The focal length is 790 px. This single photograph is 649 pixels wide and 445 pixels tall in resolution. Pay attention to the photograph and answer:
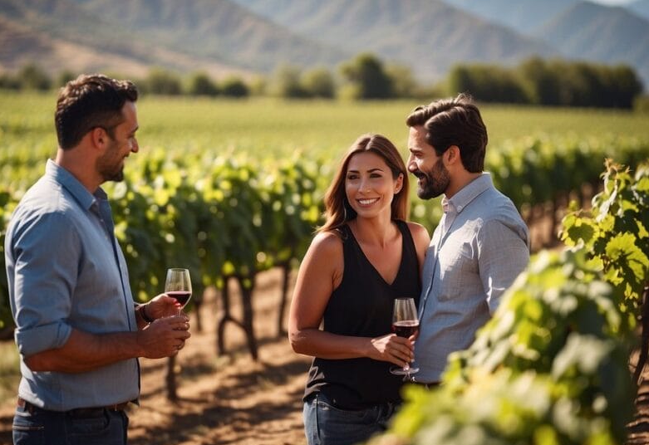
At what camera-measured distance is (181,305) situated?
3.06 metres

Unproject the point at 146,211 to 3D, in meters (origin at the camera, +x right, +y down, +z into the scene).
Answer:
(-1.55, -0.10, 6.83)

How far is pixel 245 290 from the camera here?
835cm

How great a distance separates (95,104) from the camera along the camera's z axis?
8.71 ft

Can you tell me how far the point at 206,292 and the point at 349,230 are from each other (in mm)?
10331

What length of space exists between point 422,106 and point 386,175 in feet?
0.99

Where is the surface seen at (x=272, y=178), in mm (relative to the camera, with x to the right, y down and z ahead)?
(-565, -486, 8625)

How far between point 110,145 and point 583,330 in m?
1.66

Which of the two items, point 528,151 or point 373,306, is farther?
point 528,151

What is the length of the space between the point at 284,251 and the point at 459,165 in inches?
241

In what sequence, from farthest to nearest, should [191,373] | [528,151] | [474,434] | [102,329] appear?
[528,151] > [191,373] > [102,329] > [474,434]

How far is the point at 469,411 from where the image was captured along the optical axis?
1.63 m

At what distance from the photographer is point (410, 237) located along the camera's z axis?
3246 mm

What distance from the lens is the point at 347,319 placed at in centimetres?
301

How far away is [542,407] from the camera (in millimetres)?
1674

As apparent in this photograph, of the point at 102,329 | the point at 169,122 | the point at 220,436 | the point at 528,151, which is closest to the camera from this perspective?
the point at 102,329

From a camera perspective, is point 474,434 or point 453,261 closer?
point 474,434

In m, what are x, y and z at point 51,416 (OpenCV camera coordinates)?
(-0.93, 0.66, 2.64)

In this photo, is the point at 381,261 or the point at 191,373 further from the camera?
the point at 191,373

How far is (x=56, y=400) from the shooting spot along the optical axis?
2.61 metres

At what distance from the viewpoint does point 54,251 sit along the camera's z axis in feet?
8.15

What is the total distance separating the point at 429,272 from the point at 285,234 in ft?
19.5

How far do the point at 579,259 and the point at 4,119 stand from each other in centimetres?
3904
